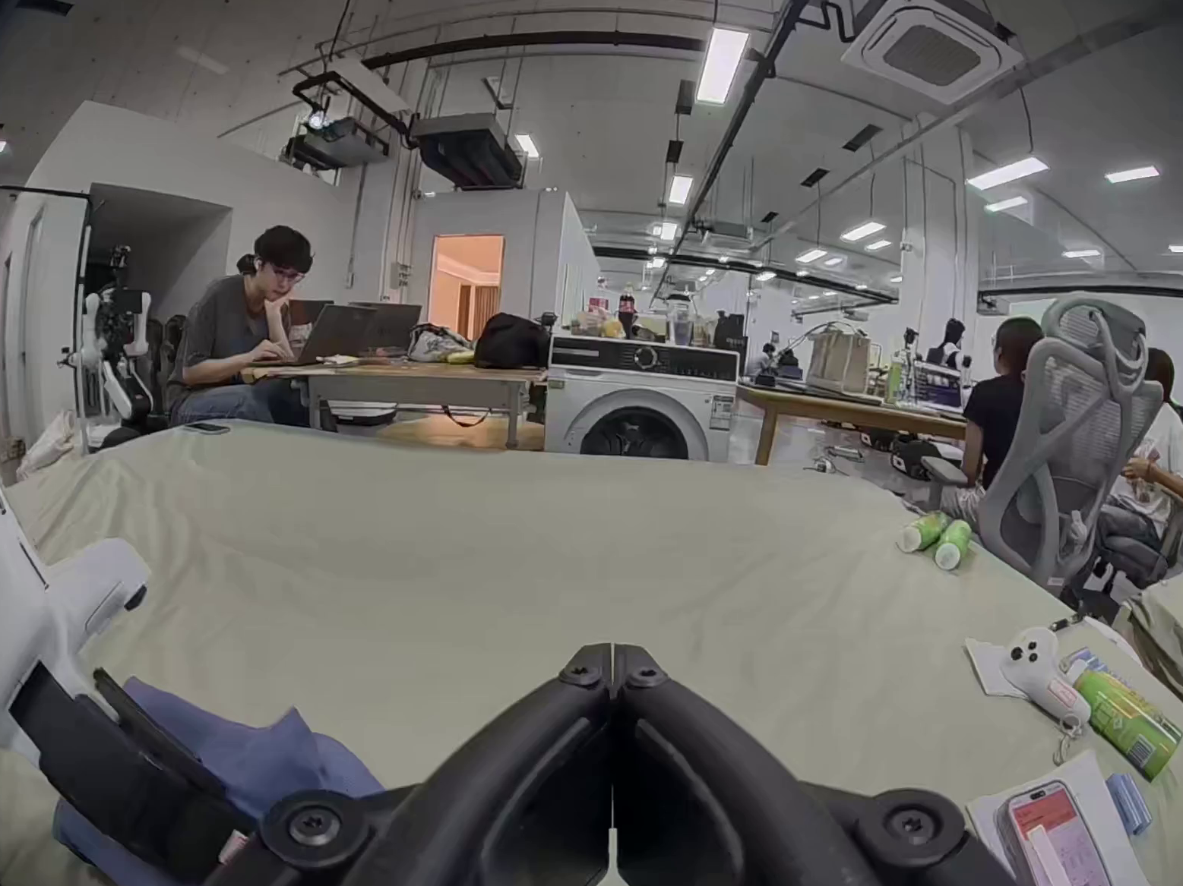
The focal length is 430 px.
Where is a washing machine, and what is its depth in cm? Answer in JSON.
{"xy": [622, 397], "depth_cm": 130.3}
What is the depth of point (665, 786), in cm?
6.7
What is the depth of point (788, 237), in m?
7.193
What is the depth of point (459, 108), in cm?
490.7
